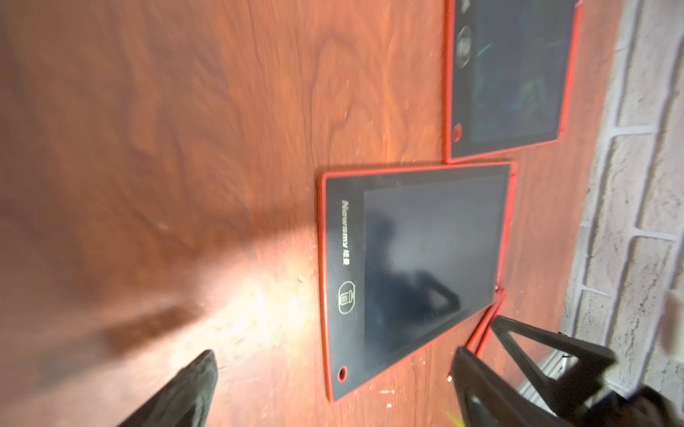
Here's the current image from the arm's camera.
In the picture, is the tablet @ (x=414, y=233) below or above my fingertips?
Above.
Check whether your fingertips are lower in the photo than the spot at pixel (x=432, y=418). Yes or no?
No.
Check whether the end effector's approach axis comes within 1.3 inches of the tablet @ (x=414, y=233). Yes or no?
No.
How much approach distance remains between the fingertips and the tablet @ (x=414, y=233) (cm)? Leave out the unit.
8.9
